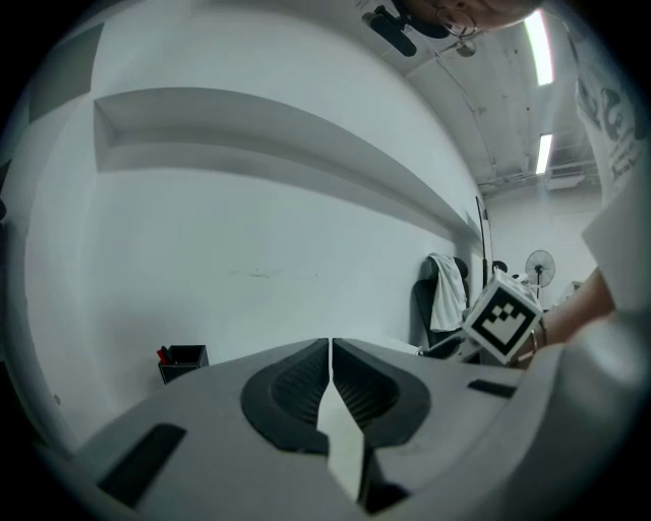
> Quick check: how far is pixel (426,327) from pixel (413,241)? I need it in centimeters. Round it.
Around 50 cm
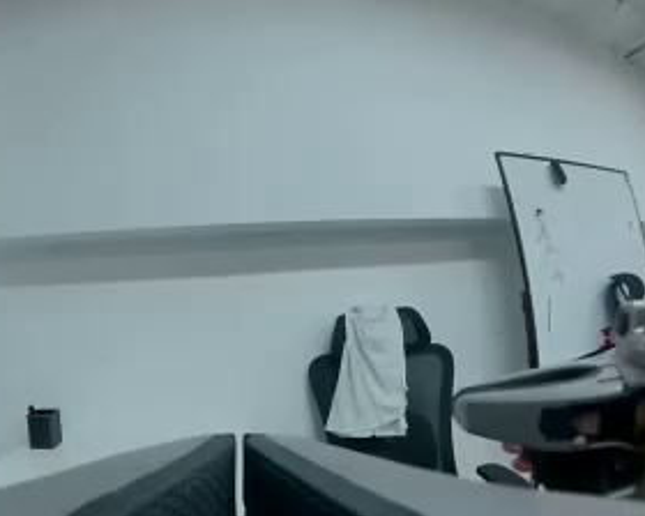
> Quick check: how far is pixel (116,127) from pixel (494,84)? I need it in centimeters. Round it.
Around 186 cm
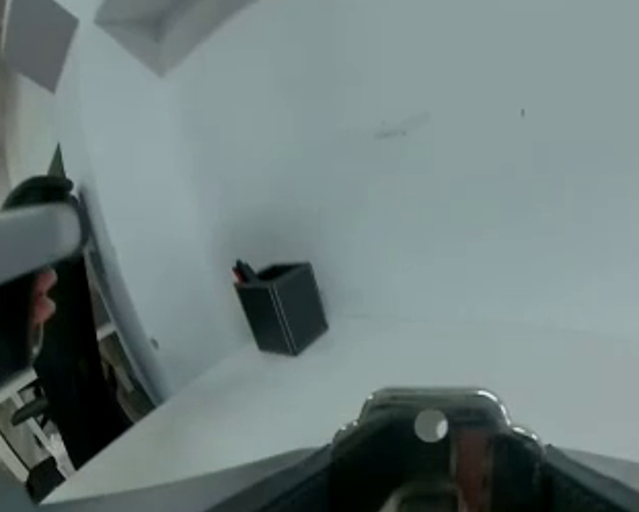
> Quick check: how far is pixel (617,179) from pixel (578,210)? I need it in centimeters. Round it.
Around 6 cm
